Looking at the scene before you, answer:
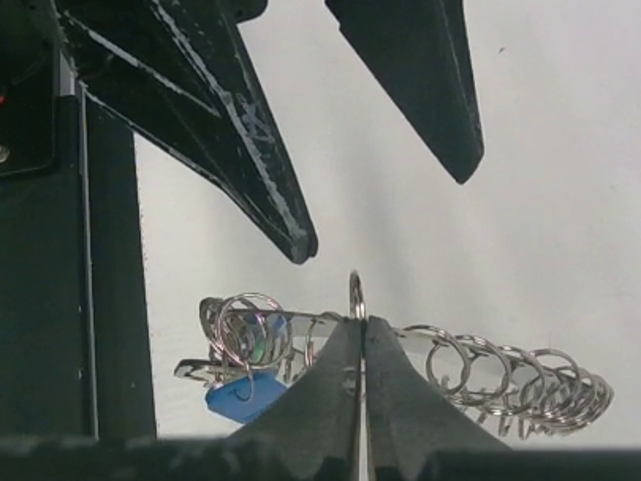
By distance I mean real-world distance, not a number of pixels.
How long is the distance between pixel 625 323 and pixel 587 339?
2.6 cm

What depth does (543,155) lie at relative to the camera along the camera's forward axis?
1.333ft

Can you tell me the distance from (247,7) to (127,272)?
0.781ft

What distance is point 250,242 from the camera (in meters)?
0.389

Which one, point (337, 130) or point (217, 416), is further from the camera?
point (337, 130)

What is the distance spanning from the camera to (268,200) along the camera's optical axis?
0.474 feet

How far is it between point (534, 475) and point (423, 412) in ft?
0.193

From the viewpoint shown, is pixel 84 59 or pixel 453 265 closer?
pixel 84 59

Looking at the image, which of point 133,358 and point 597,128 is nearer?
point 133,358

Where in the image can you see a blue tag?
(238, 397)

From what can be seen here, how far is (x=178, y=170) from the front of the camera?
1.373ft

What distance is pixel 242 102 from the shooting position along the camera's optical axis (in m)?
0.134

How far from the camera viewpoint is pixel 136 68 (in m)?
0.168

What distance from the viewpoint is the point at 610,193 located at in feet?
1.280

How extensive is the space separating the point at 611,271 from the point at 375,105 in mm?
193

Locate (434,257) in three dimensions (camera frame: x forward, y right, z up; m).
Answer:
(0.376, 0.070, -0.010)

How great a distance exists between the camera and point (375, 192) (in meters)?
0.401

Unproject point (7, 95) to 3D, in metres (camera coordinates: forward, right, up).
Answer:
(0.440, -0.213, 0.098)
